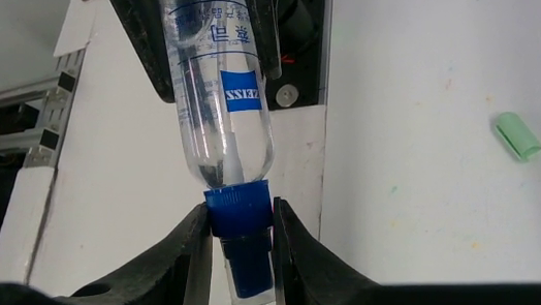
**How far should the hand move laterally to line up with the green marker located at 514,131?**
22.5 cm to the right.

**Tell me whether the jaws would still fall short of the green marker located at 514,131 once pushed 8 cm along their axis.**
Yep.

